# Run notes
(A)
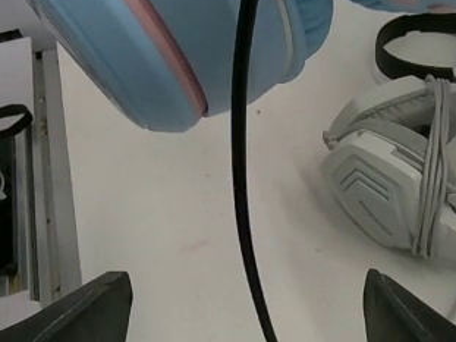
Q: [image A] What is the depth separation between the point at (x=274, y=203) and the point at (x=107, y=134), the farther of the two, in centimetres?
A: ~10 cm
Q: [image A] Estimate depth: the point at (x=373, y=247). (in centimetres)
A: ~48 cm
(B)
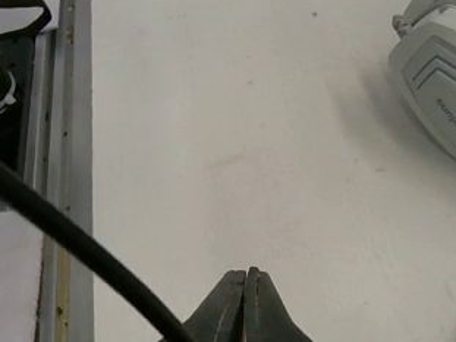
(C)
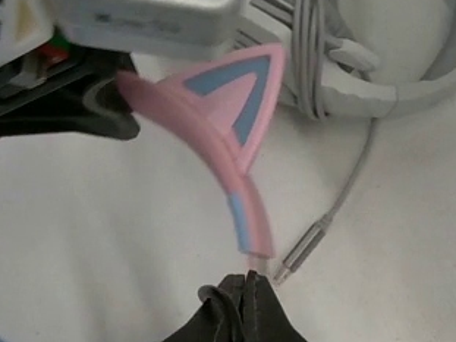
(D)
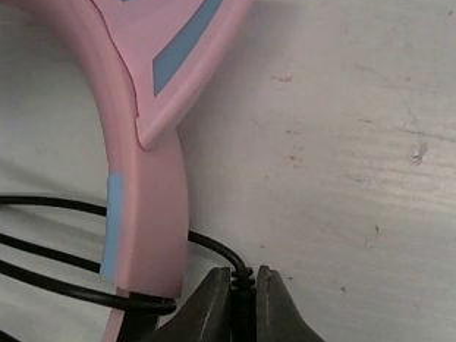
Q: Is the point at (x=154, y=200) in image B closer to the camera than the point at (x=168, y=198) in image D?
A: no
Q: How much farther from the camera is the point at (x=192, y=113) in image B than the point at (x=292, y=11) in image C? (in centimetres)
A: 14 cm
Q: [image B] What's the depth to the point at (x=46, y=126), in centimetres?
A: ~51 cm
